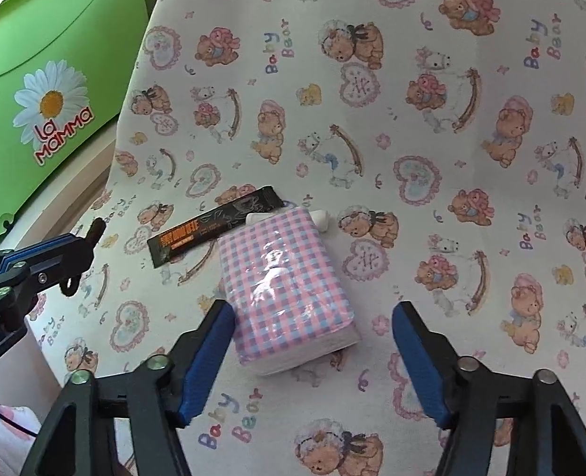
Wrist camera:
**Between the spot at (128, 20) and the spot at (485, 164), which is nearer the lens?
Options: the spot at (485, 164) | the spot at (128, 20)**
the spot at (485, 164)

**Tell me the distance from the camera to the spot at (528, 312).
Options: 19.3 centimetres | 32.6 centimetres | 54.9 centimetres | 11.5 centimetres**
11.5 centimetres

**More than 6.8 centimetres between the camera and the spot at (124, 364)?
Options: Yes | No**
Yes

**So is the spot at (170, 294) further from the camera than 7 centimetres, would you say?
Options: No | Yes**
Yes

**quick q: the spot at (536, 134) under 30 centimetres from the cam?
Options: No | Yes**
Yes

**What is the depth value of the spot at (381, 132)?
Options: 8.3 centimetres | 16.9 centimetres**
16.9 centimetres

